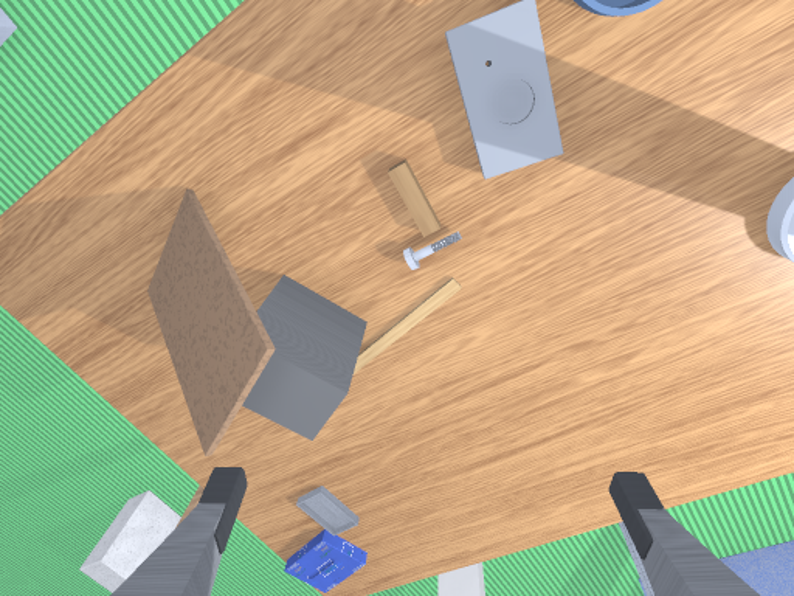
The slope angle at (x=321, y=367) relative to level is 90°.
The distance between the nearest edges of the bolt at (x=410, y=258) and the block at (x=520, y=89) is 0.049 metres.
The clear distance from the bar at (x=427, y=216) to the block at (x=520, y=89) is 0.048 metres.
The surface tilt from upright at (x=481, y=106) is 90°.
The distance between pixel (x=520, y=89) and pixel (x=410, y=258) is 0.151 metres.
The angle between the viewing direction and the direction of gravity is 28°.
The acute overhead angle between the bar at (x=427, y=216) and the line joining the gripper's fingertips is 60°.
